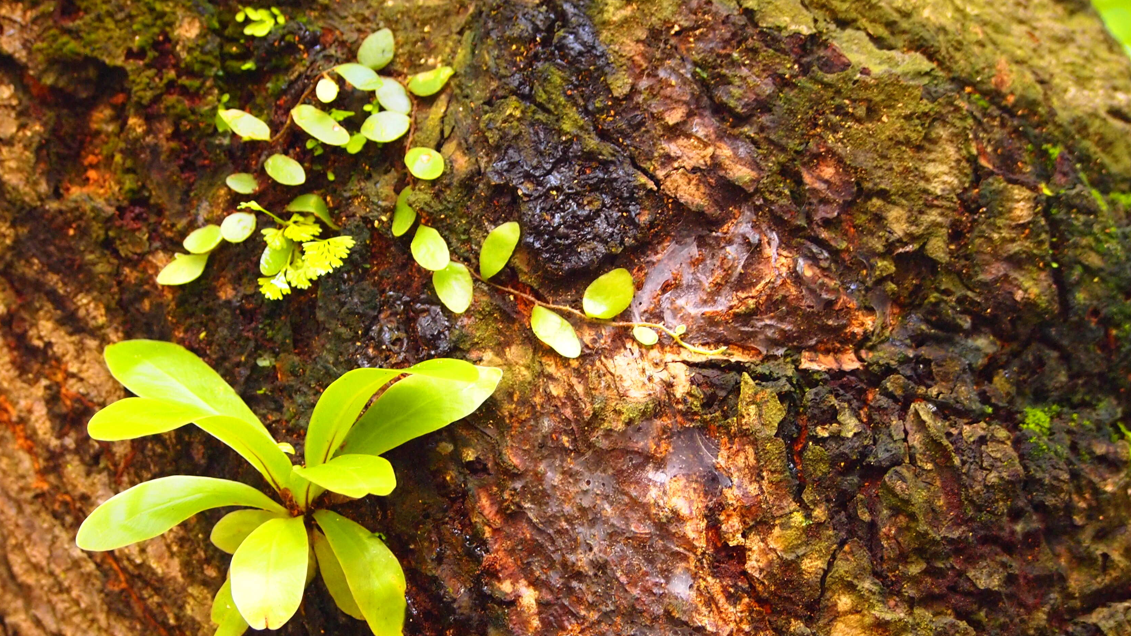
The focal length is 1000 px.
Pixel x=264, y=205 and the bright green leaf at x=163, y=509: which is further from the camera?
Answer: pixel x=264, y=205
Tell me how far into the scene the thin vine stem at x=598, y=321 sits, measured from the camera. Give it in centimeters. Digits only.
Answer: 32.2
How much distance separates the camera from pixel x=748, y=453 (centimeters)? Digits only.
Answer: 31.1
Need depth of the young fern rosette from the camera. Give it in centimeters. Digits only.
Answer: 31.4
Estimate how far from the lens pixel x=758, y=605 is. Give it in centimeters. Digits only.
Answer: 30.4
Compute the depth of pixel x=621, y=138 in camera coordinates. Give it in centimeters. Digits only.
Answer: 33.0
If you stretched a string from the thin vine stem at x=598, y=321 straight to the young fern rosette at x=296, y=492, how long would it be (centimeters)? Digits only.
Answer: 11.0
